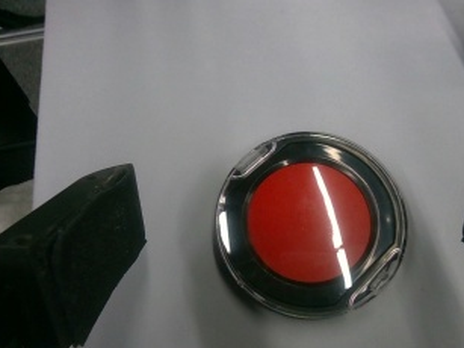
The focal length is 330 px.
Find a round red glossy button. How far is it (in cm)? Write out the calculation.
Location: (310, 221)
Edge pixels: (266, 265), (350, 180)
Size in the image = sqrt((350 - 266)^2 + (265 - 180)^2) = 120 px
True size: about 4.0 cm
Distance = focal length * true size / size in the image = 330 * 4.0 / 120 = 11.0 cm
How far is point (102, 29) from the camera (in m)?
0.149
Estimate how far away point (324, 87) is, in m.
0.136
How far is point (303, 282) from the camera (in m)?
0.100
